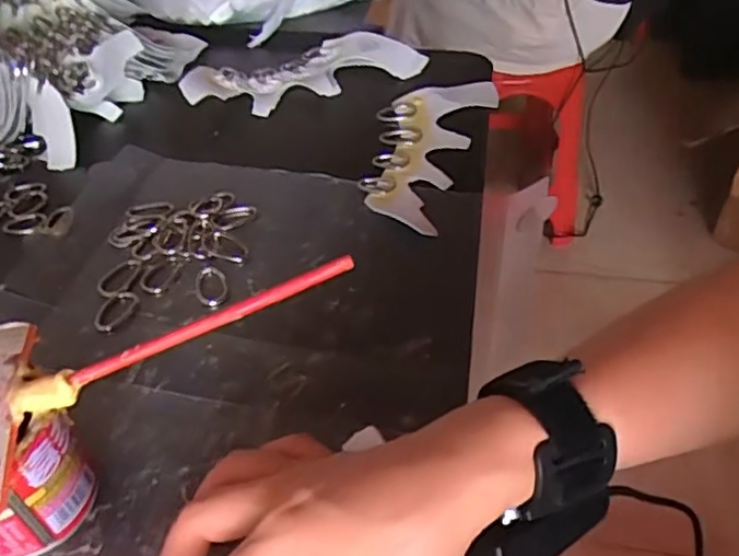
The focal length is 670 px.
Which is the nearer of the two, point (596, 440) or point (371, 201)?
point (596, 440)

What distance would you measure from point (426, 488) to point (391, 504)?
0.54 inches

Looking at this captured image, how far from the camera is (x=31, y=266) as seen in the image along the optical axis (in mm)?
439

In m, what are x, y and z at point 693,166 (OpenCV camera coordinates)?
(0.747, -0.256, 1.545)

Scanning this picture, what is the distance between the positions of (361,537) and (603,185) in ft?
5.397

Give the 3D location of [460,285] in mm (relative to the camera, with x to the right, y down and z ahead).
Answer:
(58, 5, 428)

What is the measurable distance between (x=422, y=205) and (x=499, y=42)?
884 millimetres

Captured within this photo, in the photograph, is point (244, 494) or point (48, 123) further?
point (48, 123)

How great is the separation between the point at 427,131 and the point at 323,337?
0.739ft

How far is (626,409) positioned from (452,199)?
24.5 cm

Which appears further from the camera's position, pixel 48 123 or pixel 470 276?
pixel 48 123

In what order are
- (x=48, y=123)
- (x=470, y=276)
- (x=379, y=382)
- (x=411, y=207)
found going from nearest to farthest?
(x=379, y=382) < (x=470, y=276) < (x=411, y=207) < (x=48, y=123)

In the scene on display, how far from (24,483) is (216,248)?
20.6 cm

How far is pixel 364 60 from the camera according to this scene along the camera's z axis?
2.016 feet

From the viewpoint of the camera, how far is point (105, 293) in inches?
16.93

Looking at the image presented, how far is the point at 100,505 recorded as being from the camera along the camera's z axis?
329 mm

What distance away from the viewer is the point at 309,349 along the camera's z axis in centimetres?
39.1

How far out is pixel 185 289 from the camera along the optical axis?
430 millimetres

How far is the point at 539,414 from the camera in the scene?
24.9cm

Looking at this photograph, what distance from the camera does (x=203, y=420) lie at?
35.9cm

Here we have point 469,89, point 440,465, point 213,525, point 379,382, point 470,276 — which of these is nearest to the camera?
point 440,465

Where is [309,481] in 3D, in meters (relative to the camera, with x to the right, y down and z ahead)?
(-0.023, 0.077, 0.256)

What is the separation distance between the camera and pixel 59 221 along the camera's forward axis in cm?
47.0
